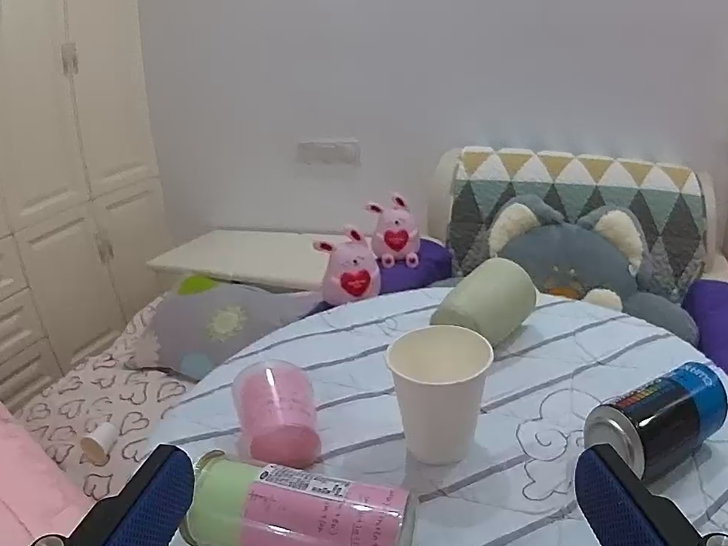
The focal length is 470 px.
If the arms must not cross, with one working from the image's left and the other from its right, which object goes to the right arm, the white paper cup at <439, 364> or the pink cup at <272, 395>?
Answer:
The white paper cup
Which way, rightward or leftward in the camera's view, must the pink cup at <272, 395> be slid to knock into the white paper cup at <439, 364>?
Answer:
Rightward
